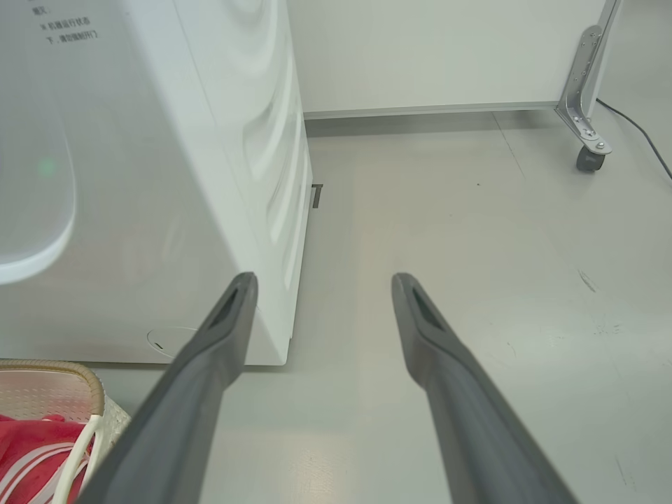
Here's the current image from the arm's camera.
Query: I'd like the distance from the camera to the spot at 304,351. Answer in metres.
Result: Roughly 0.537 m from the viewpoint.
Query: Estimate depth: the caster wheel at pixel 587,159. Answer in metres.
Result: That's 0.784 m.
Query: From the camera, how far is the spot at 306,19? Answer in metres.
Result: Looks like 0.751 m.
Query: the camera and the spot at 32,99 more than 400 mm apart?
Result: no
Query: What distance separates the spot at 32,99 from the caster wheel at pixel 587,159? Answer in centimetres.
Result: I'd say 94.0 cm.
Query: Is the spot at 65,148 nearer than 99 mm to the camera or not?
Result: no
